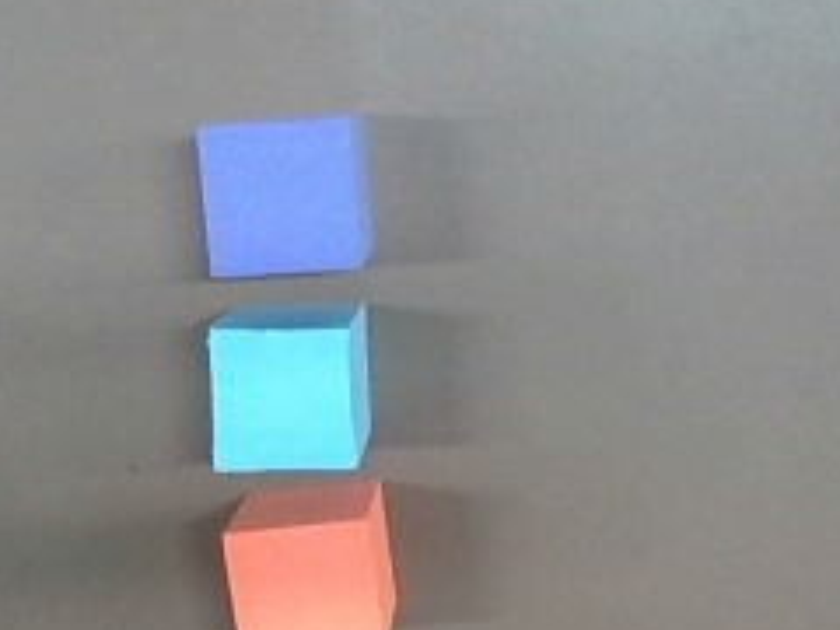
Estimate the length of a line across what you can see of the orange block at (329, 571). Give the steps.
Real span ≈ 6.8 cm
Opposite edges: (230, 581), (391, 565)
Apparent span = √((391 - 230)² + (581 - 565)²) = 162 px
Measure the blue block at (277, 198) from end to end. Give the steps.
Real span ≈ 6.5 cm
Opposite edges: (204, 203), (368, 192)
Apparent span = √((368 - 204)² + (203 - 192)²) = 164 px
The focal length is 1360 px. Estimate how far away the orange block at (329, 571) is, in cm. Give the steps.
Depth = focal length × real span / apparent span = 1360 × 6.8 / 162 = 57.1 cm
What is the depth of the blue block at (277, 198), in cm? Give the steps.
Depth = focal length × real span / apparent span = 1360 × 6.5 / 164 = 53.9 cm
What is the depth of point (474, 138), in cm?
58.8
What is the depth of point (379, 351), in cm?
60.9
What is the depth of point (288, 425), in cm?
55.1
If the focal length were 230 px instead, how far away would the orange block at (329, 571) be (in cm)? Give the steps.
Depth = focal length × real span / apparent span = 230 × 6.8 / 162 = 9.7 cm
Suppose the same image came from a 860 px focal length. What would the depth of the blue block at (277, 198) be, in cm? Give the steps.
Depth = focal length × real span / apparent span = 860 × 6.5 / 164 = 34.1 cm
